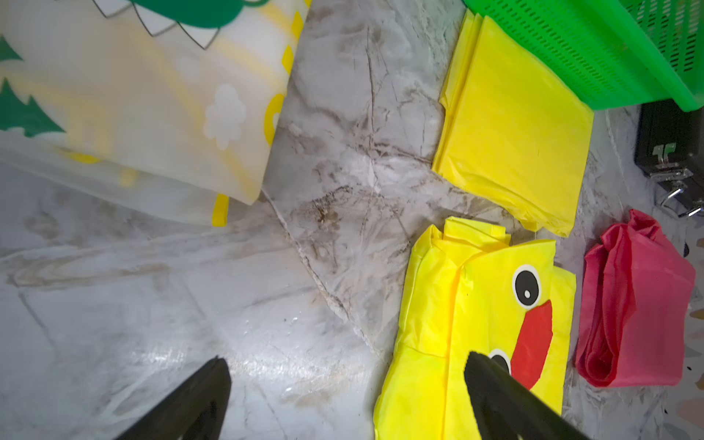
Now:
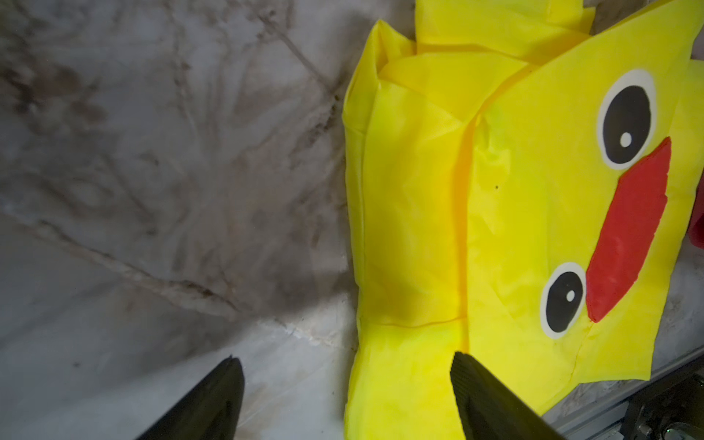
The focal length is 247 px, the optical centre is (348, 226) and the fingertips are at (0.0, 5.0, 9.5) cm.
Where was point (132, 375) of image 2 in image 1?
[299, 334]
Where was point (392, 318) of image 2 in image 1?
[414, 345]
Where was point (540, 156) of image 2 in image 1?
[485, 287]
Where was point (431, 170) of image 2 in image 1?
[443, 280]
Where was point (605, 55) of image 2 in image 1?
[514, 255]
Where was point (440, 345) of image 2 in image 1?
[434, 370]
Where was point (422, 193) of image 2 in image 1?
[439, 288]
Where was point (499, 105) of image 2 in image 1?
[470, 263]
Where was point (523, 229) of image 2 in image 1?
[476, 318]
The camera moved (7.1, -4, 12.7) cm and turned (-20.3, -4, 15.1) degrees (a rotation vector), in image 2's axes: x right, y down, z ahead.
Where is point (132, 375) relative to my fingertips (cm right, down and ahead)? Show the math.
Same point in image 1: (299, 334)
Lens distortion: small
Corrected for the turn = (299, 334) rotated by (20.3, 4, -15.1) degrees = (336, 247)
Parallax in x = 336 − 132 = 204 px
Pixels from centre = 336 − 348 = -12 px
Depth = (focal length × move right − pixels from centre × move ahead) / parallax = (247 × 7.1 − (-12) × 12.7) / 204 = (1753.7 − (-152.4)) / 204 = 1906.1 / 204 = 9.3 cm
Right of the camera ≈ -8.2 cm
Down from the camera ≈ 5.3 cm
Offset = (right, down, depth) − fingertips = (-8.2, 5.3, 9.3) − (0.0, 5.0, 9.5) = (-8.2, 0.3, -0.2) cm
Between the fingers? no
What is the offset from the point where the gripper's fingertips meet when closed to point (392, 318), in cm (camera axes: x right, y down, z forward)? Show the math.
Same point in image 1: (414, 345)
Lens distortion: small, but non-square pixels can throw off triangulation
Depth ≈ 10.5 cm
Right of the camera ≈ 1.9 cm
Down from the camera ≈ 3.7 cm
Offset = (right, down, depth) − fingertips = (1.9, 3.7, 10.5) − (0.0, 5.0, 9.5) = (1.9, -1.3, 1.0) cm
Between the fingers? maybe
